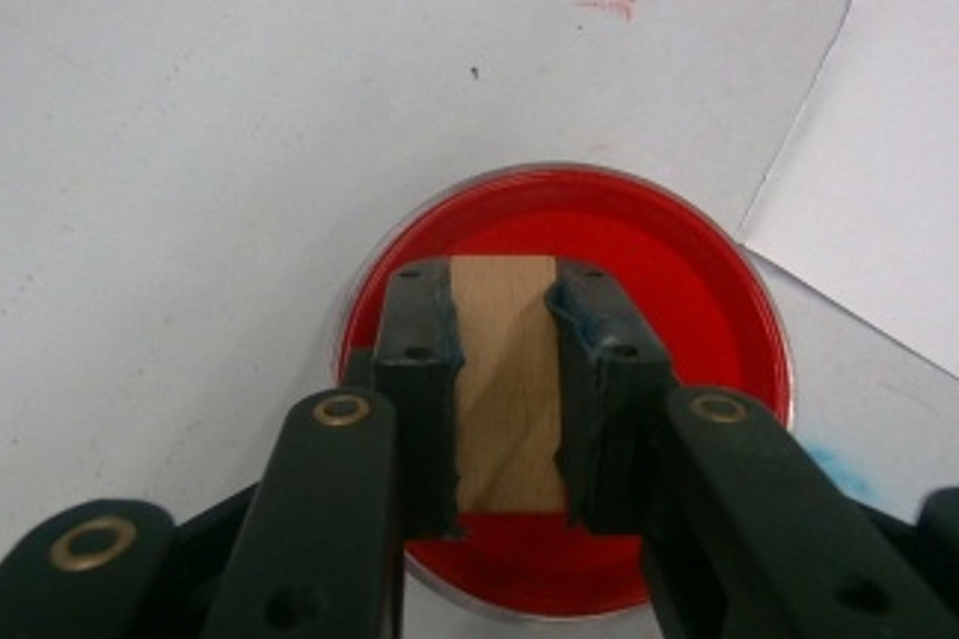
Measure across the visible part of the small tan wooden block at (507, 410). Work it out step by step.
Real span ≈ 3.9 cm
Edge pixels: (503, 255), (511, 508)
Span in pixels = √((511 − 503)² + (508 − 255)²) = 253 px
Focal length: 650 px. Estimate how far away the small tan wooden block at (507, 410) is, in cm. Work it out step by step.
Distance from the camera = focal length × real span ÷ span in pixels = 650 × 3.9 ÷ 253 = 10.0 cm
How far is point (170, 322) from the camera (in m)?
0.13
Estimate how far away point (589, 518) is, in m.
0.09
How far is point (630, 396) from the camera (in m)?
0.08
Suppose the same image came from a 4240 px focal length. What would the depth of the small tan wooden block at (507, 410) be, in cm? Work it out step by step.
Distance from the camera = focal length × real span ÷ span in pixels = 4240 × 3.9 ÷ 253 = 65.4 cm
